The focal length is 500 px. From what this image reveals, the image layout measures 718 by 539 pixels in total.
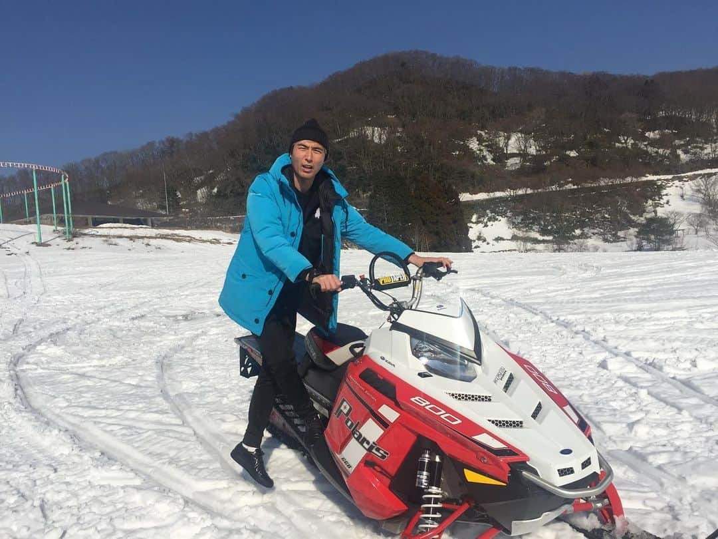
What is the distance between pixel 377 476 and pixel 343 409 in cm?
39

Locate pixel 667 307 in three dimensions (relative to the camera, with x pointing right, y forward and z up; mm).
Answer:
(4308, 7008, -533)

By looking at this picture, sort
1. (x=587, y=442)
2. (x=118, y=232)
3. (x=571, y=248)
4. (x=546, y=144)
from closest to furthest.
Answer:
(x=587, y=442)
(x=118, y=232)
(x=571, y=248)
(x=546, y=144)

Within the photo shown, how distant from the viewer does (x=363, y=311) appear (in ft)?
26.9

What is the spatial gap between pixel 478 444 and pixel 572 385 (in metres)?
2.77

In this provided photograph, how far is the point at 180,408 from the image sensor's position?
4160 mm

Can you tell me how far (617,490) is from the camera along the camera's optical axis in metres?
2.74

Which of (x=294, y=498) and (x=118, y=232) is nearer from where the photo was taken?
(x=294, y=498)

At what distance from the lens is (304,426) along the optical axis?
3.10 m

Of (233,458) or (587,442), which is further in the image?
(233,458)

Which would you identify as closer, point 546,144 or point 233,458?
point 233,458

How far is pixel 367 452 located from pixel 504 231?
44.5 m

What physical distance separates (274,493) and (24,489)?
144 centimetres

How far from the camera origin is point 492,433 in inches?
80.0

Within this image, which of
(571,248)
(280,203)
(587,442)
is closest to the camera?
(587,442)

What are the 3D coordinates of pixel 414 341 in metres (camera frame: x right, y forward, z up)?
(0.26, 2.35, -0.33)

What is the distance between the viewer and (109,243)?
22672 millimetres

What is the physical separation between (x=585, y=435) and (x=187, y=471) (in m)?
2.31

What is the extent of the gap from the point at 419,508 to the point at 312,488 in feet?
3.21

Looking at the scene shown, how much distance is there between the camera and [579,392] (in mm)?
4211

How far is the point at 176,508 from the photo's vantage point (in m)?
2.70

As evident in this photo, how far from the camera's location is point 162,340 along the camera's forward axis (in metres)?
6.64

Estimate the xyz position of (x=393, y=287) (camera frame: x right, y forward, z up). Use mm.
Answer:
(176, 2578, -90)
